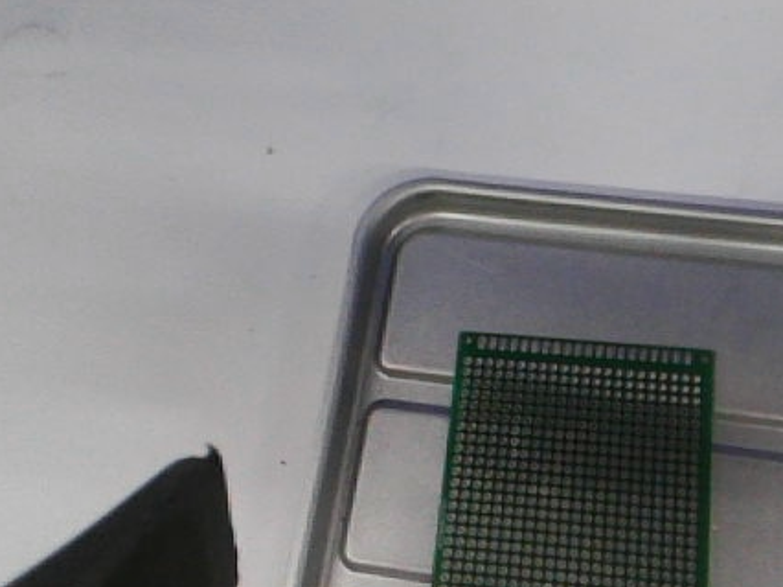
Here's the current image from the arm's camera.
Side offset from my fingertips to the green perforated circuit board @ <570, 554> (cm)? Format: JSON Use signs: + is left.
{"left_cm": -1.2}
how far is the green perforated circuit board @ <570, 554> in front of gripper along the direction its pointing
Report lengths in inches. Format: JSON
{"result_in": 2.7}
